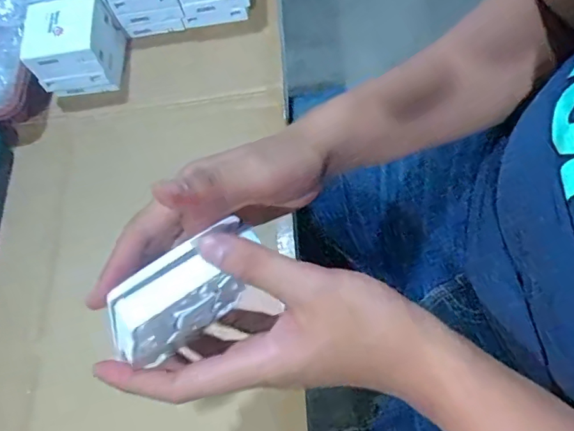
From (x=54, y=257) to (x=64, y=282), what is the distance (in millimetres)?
31

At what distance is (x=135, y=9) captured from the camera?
0.603 meters

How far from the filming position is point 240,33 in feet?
2.072

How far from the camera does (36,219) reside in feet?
1.838

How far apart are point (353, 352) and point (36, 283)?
0.430m

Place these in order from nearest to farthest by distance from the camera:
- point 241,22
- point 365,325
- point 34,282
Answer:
point 365,325
point 34,282
point 241,22

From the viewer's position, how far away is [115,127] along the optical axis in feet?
1.969

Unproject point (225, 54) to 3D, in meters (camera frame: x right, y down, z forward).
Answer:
(-0.077, -0.205, 0.619)

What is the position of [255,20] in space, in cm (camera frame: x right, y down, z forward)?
(-4.0, -25.3, 63.3)

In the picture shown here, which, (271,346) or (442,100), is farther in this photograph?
(442,100)

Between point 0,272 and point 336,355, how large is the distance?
0.442 metres

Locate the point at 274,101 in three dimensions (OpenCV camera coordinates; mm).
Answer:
(-15, -135, 584)

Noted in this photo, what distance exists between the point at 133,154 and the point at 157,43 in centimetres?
15.8

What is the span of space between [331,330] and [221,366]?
0.061 m

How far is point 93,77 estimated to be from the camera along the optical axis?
588 millimetres

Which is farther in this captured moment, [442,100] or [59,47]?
[59,47]

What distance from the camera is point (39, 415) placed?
49.3cm

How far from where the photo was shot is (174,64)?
62.0 cm

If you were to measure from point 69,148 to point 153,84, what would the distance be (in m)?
0.128

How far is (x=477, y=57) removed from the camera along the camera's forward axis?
1.214ft

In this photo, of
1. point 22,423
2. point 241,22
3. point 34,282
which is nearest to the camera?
point 22,423

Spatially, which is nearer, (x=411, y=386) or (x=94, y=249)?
(x=411, y=386)

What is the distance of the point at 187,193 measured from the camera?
0.818 ft
